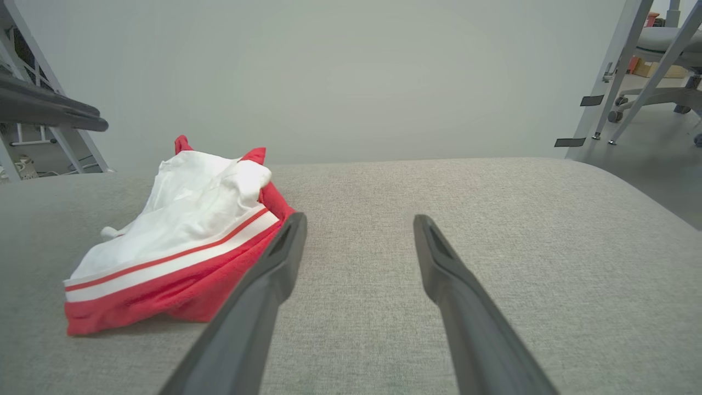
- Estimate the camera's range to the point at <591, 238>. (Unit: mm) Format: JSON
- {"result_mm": 242}
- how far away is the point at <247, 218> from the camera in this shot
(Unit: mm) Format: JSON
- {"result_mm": 197}
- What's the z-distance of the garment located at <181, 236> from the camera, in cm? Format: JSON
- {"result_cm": 19.2}
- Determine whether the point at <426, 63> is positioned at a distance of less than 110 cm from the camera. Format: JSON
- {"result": true}
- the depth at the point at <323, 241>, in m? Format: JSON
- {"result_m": 0.249}
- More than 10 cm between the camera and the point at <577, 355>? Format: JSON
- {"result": true}
